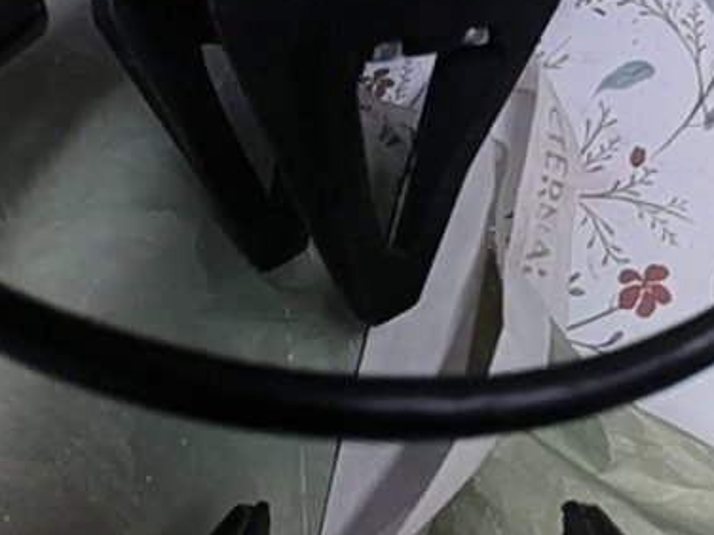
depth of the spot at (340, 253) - 12.0 cm
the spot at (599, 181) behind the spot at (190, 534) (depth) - 6.5 cm
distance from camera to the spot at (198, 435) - 14.4 cm
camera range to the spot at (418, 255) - 13.5 cm
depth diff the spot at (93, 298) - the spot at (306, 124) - 5.6 cm
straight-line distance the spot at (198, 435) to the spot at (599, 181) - 14.7 cm
